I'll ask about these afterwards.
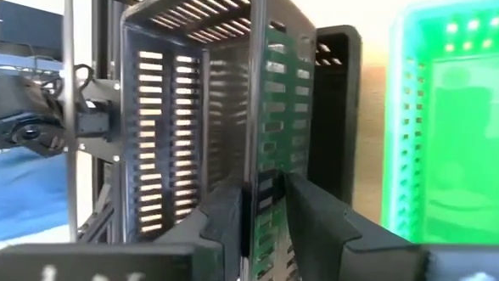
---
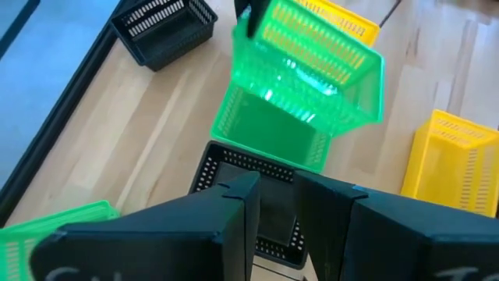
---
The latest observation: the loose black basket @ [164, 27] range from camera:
495 millimetres
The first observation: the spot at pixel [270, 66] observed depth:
93 millimetres
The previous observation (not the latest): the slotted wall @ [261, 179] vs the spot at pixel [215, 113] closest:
the slotted wall @ [261, 179]
